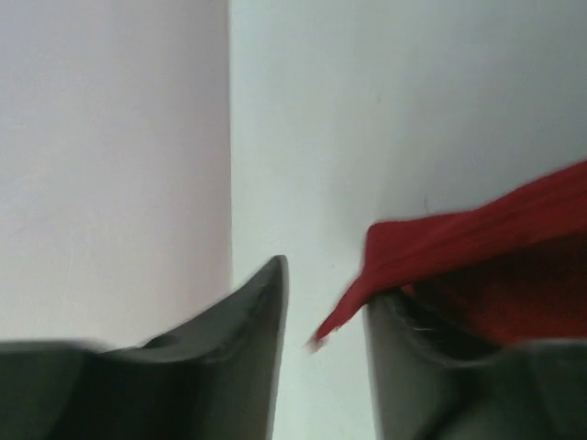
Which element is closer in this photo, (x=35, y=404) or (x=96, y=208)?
(x=35, y=404)

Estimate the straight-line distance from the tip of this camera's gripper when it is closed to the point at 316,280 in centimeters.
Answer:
15.9

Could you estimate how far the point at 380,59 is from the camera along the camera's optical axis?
231mm

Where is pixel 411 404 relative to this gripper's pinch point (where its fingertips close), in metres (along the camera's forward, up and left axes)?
(-0.078, -0.016, -0.011)

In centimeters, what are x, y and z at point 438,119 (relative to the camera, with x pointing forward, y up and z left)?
(20.7, 5.4, -7.9)

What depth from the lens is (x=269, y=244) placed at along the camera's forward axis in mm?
348

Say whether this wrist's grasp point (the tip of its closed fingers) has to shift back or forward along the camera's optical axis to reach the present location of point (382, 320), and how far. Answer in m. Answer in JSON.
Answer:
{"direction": "back", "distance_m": 0.044}

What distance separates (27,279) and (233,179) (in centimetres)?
19.8

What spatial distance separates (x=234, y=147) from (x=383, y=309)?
0.292 metres

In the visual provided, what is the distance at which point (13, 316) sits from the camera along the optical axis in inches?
14.20

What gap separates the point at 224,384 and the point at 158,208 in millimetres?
370

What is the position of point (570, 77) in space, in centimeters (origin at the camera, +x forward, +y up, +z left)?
(15.7, 6.1, -11.8)

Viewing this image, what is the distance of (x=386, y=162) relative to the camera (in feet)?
0.780

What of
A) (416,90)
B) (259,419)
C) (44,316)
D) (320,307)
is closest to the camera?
(259,419)

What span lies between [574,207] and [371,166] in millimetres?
123

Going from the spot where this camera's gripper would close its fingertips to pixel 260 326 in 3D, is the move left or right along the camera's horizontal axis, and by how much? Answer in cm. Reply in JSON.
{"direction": "left", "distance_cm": 2.0}

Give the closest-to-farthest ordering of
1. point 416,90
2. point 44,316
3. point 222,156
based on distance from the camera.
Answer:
point 416,90 < point 44,316 < point 222,156

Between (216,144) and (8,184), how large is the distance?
0.613 feet

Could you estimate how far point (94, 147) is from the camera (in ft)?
1.203

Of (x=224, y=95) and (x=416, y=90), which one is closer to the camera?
(x=416, y=90)

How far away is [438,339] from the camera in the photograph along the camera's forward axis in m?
0.072

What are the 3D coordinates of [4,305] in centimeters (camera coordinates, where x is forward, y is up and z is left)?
(35.4, -7.3, 24.5)

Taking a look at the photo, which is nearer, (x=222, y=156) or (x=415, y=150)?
(x=415, y=150)

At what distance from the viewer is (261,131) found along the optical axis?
0.331 m

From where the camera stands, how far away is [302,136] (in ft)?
0.963

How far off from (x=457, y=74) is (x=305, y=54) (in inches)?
4.71

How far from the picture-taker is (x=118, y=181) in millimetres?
386
